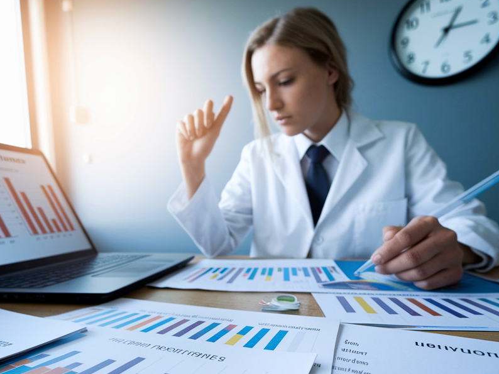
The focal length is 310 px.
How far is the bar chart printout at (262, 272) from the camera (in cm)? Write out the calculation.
Endpoints: (160, 279), (349, 279)
Real span ≈ 30.9 cm
Apparent span = 349 - 160 = 189 px
Depth = focal length * real span / apparent span = 310 * 30.9 / 189 = 50.7 cm
